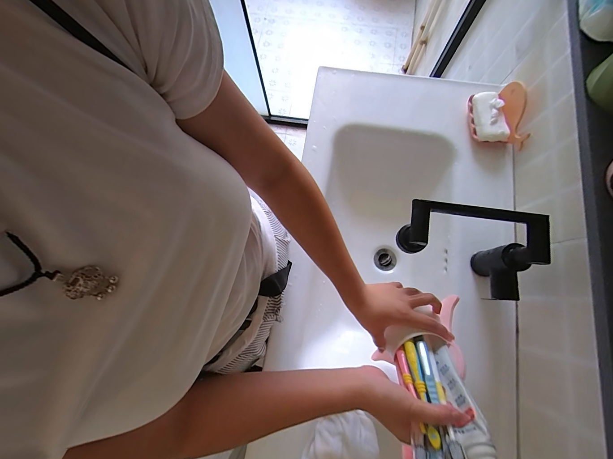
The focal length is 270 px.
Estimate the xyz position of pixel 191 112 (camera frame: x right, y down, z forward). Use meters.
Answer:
(-0.082, -0.083, 0.189)

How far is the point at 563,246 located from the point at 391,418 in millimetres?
395

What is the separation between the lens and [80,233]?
0.136m

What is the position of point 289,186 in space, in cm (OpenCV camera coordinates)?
(-2.0, -5.2, 32.3)

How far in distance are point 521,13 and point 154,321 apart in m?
0.947

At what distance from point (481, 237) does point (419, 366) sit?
33.1cm

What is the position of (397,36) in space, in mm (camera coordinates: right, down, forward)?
(575, -1222, 1682)

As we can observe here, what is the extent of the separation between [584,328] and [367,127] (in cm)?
52.1

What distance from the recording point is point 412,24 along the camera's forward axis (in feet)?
5.247

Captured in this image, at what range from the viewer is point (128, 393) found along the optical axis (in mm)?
173

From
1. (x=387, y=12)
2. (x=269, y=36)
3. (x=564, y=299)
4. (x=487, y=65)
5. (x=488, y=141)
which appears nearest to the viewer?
(x=564, y=299)

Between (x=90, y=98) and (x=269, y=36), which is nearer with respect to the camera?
(x=90, y=98)

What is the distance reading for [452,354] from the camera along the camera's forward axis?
15.64 inches

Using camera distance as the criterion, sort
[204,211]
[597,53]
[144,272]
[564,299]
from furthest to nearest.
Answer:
[564,299], [597,53], [204,211], [144,272]

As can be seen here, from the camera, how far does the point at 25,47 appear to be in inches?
4.31

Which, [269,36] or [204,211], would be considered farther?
[269,36]

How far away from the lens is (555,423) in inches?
16.23

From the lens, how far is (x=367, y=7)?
1.779 m

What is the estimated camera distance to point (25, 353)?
13.0 centimetres

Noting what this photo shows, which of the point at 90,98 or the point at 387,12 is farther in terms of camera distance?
the point at 387,12

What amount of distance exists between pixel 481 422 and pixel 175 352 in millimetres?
344

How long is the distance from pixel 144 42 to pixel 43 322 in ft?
0.514

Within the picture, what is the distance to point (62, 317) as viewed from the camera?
14.0 cm
